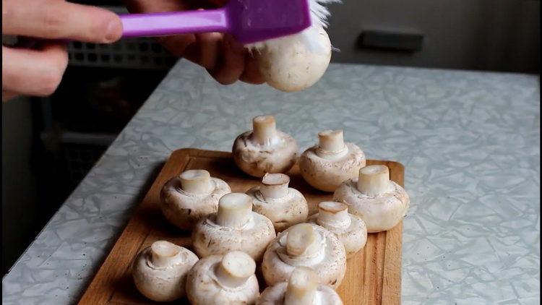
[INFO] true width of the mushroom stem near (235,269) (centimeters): 2.0
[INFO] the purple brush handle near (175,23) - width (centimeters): 1.2
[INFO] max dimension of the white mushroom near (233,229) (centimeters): 5.0
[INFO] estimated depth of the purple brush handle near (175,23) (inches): 24.0
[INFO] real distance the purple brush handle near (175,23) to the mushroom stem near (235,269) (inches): 5.7
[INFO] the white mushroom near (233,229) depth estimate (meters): 0.655
